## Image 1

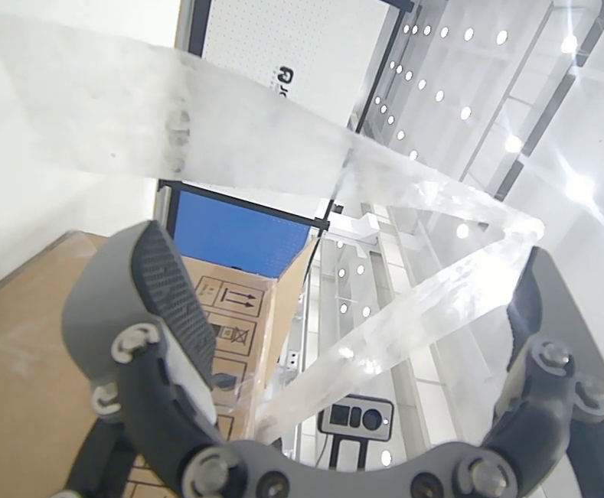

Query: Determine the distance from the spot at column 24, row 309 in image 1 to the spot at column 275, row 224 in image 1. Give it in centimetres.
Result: 241.5 centimeters.
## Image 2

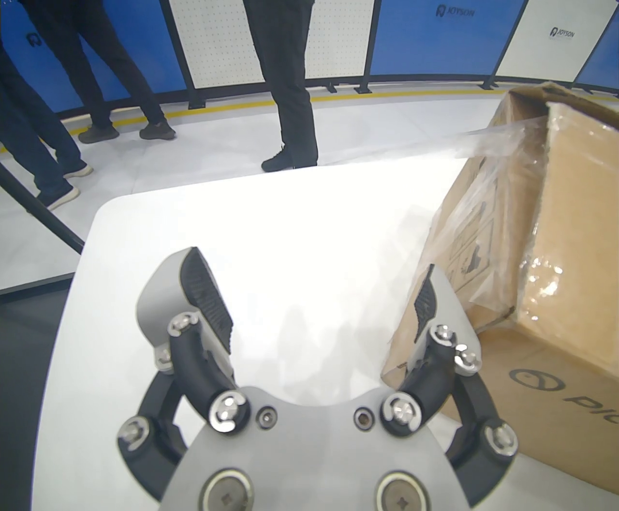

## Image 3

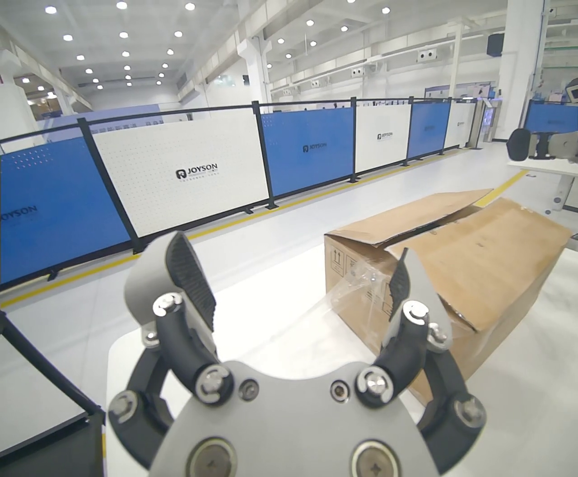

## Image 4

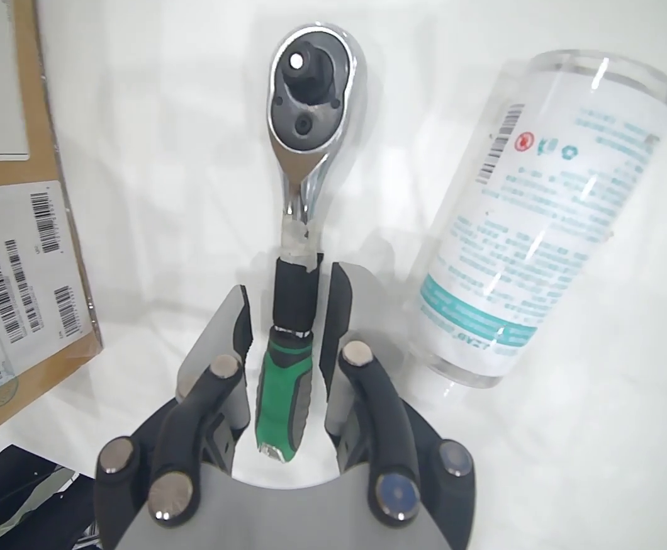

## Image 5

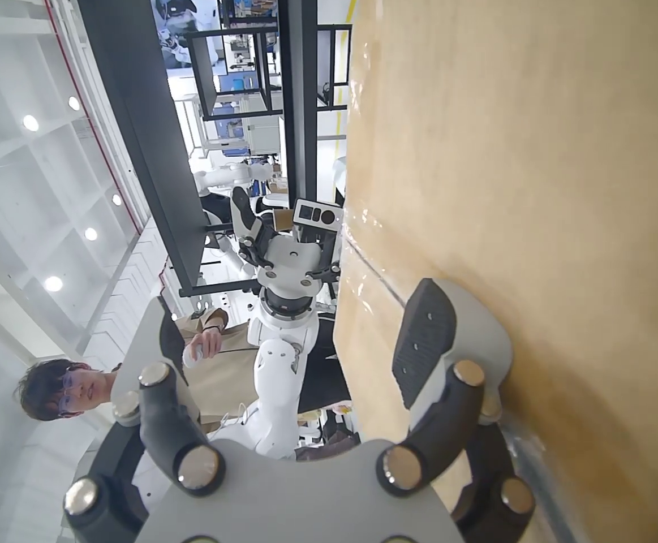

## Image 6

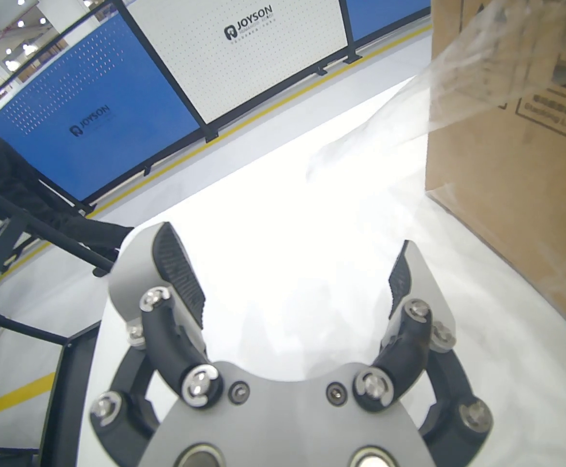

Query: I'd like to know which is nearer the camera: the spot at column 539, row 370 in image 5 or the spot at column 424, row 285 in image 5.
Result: The spot at column 539, row 370 in image 5.
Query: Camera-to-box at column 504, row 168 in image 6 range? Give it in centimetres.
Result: 11.5 centimeters.
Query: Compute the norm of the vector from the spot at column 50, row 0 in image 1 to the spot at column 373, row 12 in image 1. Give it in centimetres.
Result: 212.9 centimeters.
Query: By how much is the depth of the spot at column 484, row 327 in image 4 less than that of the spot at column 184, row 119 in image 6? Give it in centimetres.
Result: 185.2 centimeters.
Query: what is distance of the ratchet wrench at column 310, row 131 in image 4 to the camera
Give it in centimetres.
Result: 10.1 centimeters.
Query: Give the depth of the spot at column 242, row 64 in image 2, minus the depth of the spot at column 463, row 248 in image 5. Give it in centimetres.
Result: 159.4 centimeters.
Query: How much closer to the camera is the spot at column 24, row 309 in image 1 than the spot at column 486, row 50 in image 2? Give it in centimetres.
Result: 183.8 centimeters.
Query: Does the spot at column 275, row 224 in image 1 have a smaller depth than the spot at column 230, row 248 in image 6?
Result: No.
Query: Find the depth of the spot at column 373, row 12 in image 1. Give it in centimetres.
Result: 189.4 centimeters.
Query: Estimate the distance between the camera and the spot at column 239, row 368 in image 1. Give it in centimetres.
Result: 22.7 centimeters.
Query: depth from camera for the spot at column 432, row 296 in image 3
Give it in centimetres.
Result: 9.1 centimeters.
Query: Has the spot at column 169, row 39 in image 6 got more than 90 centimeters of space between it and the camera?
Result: Yes.
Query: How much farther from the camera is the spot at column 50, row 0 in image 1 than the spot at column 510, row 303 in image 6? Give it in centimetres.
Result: 5.0 centimeters.
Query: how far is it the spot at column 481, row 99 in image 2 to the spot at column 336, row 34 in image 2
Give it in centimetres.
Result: 151.2 centimeters.
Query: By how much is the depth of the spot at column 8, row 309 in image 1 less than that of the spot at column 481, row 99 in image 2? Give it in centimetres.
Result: 188.5 centimeters.
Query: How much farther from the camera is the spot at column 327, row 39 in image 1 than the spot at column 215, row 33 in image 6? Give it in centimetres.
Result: 36.7 centimeters.
